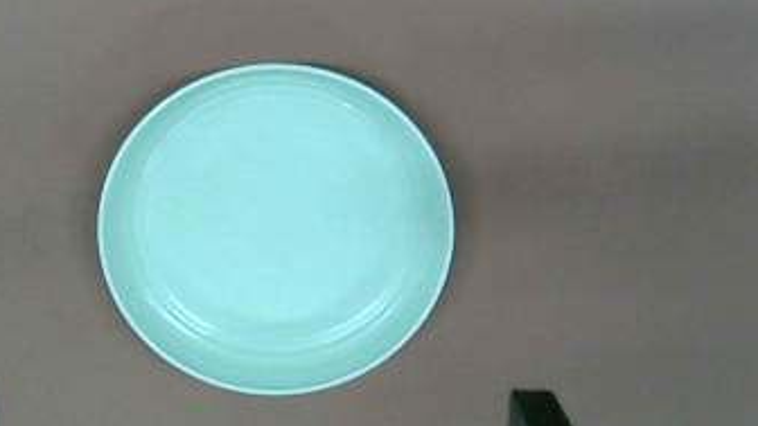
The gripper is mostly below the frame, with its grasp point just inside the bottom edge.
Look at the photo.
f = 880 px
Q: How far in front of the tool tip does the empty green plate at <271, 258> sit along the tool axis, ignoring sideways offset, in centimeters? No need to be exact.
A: 34 centimeters
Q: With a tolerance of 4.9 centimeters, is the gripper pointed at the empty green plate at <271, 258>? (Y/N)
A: N
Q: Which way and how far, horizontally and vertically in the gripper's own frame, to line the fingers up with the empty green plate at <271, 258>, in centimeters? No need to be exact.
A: left: 1 centimeter / down: 8 centimeters
